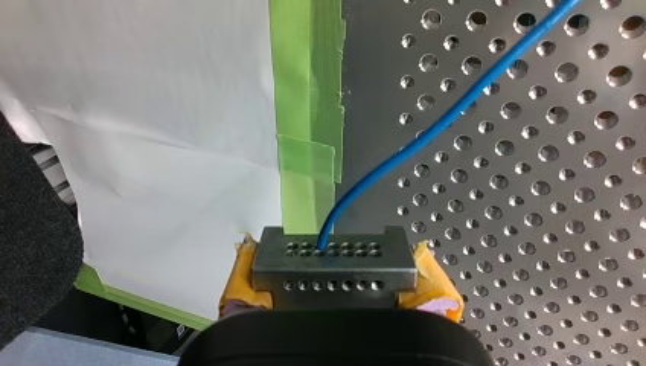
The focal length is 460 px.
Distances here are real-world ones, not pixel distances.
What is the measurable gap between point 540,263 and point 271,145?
175 millimetres

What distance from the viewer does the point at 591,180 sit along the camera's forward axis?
224 mm

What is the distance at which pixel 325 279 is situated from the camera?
119mm

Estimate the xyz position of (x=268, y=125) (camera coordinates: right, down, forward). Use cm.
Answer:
(-3.5, -4.4, 28.7)

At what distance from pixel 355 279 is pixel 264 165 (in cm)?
20.1

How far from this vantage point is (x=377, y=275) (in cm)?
11.6

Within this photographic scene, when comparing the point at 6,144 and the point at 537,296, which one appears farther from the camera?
the point at 6,144

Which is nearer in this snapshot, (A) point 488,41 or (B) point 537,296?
(A) point 488,41

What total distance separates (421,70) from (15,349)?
510 millimetres

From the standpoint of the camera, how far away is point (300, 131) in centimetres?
27.8

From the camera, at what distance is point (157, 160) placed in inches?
14.17

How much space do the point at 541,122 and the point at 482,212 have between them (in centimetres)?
6.1

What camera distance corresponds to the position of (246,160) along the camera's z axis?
31.3 cm

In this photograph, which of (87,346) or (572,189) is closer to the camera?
(572,189)

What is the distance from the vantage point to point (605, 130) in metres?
0.209

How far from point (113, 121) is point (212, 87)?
12.2 cm

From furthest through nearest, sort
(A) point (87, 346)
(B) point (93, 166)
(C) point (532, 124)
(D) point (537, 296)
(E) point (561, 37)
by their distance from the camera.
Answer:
(A) point (87, 346) → (B) point (93, 166) → (D) point (537, 296) → (C) point (532, 124) → (E) point (561, 37)

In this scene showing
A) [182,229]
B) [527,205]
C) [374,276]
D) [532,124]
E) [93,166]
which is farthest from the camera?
[93,166]

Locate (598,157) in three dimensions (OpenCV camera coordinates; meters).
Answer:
(0.129, -0.018, 0.218)

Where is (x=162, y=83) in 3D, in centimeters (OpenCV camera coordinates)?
(-11.1, -7.7, 31.3)

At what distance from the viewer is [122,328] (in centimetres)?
86.2

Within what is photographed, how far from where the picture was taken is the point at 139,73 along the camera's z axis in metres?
0.320

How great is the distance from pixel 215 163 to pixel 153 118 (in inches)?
2.34
